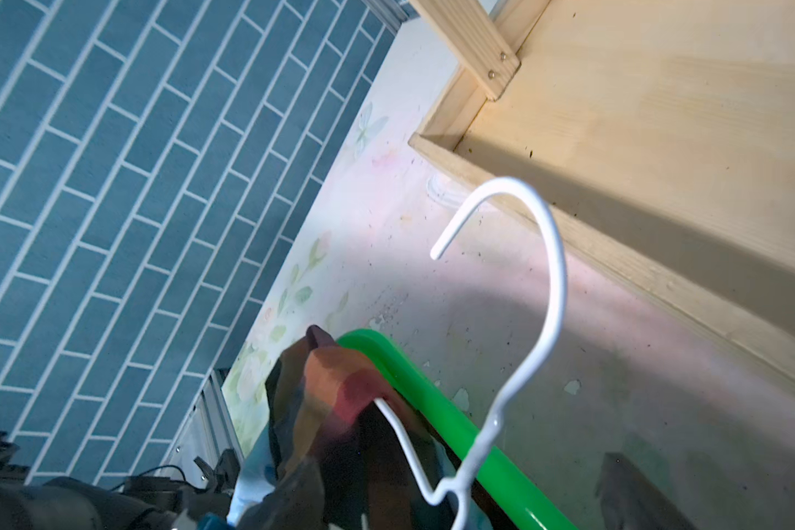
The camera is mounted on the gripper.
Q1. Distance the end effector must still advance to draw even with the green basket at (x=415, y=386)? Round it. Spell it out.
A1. ten centimetres

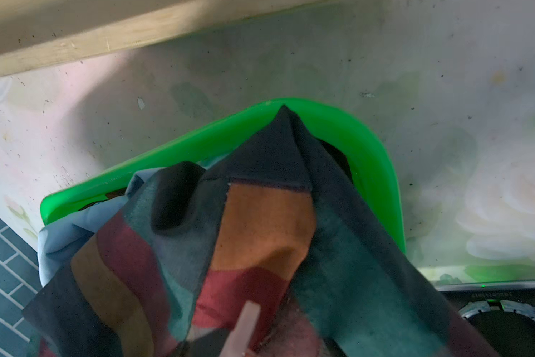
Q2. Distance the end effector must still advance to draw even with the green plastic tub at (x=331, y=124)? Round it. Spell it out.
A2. seven centimetres

